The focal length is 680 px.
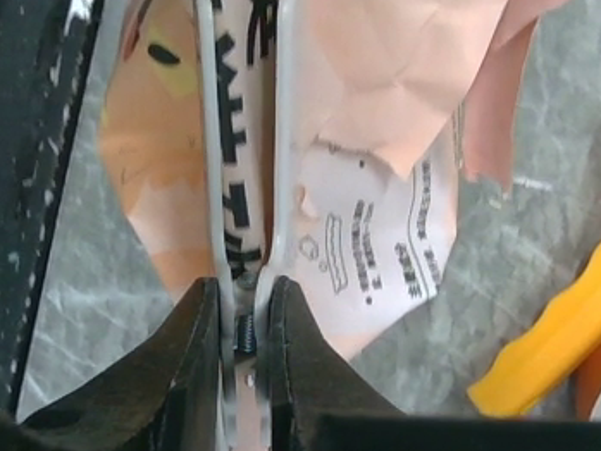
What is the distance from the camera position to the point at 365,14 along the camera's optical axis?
0.542ft

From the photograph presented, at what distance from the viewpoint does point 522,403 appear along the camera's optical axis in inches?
11.48

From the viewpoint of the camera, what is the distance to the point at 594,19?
0.299 metres

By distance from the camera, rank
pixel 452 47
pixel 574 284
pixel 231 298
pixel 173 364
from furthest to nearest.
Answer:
pixel 574 284 > pixel 452 47 > pixel 231 298 > pixel 173 364

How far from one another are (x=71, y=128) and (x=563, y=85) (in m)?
0.219

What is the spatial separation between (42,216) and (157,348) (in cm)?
22.1

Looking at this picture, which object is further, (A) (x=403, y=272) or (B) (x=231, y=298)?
(A) (x=403, y=272)

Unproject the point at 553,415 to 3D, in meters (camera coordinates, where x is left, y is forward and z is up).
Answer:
(-0.116, 0.317, -0.088)

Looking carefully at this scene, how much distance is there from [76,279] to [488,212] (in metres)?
0.188

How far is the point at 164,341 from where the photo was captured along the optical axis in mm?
105

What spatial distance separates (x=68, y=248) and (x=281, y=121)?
7.69 inches

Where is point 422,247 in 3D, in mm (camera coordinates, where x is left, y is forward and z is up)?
(-37, 207, -6)

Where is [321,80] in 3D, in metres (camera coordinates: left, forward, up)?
(-0.005, 0.171, 0.037)

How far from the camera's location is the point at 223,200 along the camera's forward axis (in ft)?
0.462

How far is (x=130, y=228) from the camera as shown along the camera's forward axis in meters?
0.302

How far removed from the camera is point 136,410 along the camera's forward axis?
78 millimetres

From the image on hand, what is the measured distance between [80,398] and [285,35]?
0.269 feet

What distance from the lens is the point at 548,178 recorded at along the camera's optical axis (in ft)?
1.003

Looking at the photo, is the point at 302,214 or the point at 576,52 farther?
the point at 576,52

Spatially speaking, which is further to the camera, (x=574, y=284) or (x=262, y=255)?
(x=574, y=284)

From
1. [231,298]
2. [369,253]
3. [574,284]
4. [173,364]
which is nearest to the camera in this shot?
[173,364]

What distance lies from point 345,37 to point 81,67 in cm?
16.7

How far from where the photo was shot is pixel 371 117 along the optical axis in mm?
180
